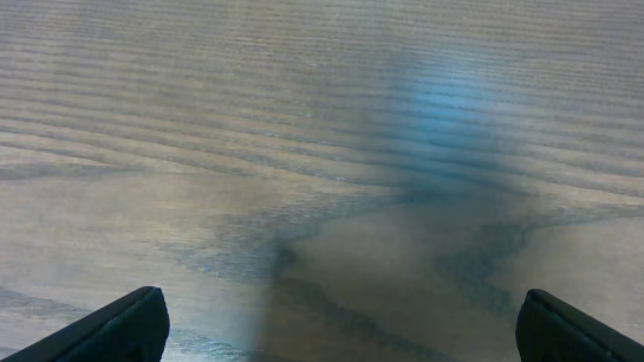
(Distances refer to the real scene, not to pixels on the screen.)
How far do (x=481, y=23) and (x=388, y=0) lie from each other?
0.177 feet

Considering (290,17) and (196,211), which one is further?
(290,17)

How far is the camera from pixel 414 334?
6.09 inches

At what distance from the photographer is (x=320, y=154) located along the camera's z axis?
186 mm

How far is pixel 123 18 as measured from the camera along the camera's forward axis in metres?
0.225

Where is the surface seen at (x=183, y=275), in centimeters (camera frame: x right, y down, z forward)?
(-6.0, 4.1, 17.0)

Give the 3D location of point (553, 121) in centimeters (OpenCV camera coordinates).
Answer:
(11.4, -2.9, 18.3)

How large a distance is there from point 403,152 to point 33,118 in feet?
0.630

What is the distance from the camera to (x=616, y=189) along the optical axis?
169 mm

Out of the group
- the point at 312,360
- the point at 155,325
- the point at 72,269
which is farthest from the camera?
the point at 72,269

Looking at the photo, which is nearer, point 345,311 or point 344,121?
point 345,311

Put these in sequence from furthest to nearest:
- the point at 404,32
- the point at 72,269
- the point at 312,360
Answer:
the point at 404,32, the point at 72,269, the point at 312,360

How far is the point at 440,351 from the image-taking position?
15.2cm

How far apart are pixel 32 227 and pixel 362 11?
199mm

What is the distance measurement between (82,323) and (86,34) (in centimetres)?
20.6

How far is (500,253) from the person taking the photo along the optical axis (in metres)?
0.163

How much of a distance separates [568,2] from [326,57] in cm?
14.1

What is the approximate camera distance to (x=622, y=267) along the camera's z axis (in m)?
0.157

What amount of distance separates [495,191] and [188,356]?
150 mm

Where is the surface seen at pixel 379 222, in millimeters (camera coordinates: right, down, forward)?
(26, 19, 172)

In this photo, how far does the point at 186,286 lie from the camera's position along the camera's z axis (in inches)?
6.64

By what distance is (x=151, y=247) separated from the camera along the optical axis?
0.576 feet
